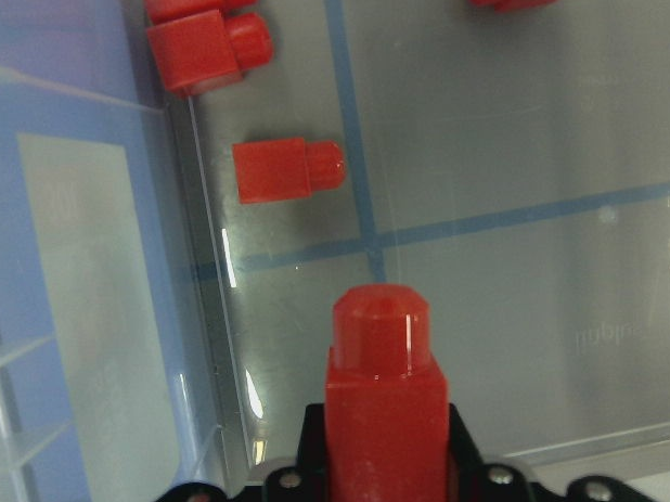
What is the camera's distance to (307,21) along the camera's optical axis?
0.286 m

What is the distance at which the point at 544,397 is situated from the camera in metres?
0.336

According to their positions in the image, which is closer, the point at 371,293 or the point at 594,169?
the point at 371,293

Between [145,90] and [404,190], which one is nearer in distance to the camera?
[145,90]

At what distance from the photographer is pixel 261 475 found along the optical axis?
114 mm

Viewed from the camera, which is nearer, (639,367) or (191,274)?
(191,274)

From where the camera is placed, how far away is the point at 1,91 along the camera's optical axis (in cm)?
14.3

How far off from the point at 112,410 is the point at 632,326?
32.0 cm

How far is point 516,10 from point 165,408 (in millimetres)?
293

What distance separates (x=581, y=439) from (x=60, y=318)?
0.334 m

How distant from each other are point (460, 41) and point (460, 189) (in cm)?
8.7

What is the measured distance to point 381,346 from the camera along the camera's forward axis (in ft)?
0.416

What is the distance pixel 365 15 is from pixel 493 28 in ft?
0.253

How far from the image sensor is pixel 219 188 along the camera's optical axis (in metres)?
0.294

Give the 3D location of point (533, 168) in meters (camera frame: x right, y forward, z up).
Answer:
(0.124, 0.313, 0.052)

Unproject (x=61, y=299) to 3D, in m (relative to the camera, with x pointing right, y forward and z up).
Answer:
(-0.088, 0.162, -0.016)

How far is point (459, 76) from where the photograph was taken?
300 mm

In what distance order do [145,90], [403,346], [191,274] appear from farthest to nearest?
1. [191,274]
2. [145,90]
3. [403,346]

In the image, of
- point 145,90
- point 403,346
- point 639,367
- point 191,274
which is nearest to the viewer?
point 403,346

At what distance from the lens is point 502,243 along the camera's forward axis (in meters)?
0.318

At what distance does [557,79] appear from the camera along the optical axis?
12.07 inches

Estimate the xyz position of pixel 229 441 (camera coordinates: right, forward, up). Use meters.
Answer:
(-0.066, 0.316, -0.120)
